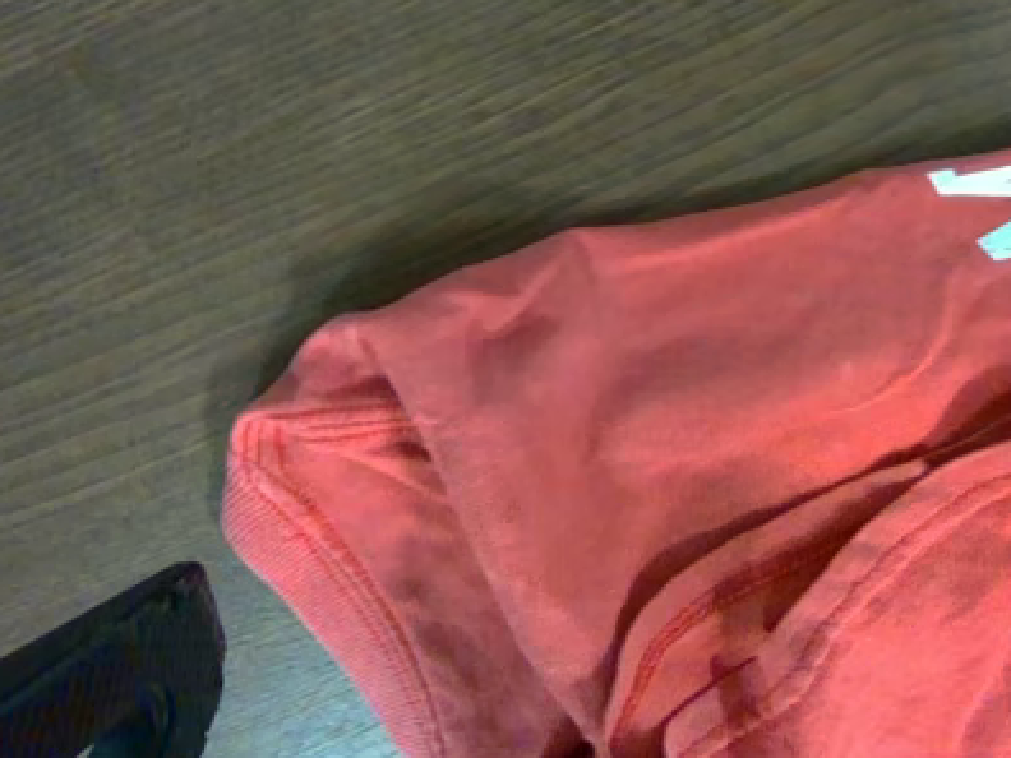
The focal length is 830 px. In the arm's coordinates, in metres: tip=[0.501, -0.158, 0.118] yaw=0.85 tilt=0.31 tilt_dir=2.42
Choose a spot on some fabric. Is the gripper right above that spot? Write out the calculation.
Fabric: pixel (657, 486)
Spot straight below the gripper: (624, 382)
Offset right in the picture ≈ 0.008 m
Offset up in the picture ≈ -0.026 m
Picture right, in the arm's axes = (cos(yaw), sin(yaw)) = (cos(0.85), sin(0.85)) = (0.660, 0.751)
Picture up, in the arm's axes = (-sin(yaw), cos(yaw)) = (-0.751, 0.660)
Move = offset right × picture right + offset up × picture up = 0.008 × (0.660, 0.751) + (-0.026) × (-0.751, 0.660) = (0.025, -0.011) m
New position = tip + move = (0.501, -0.158) + (0.025, -0.011) = (0.526, -0.169) m
Distance to move = √(0.025² + (-0.011)²) = 0.027 m
Lined up (within 0.02 m)? 0.027 ≥ 0.02, so no
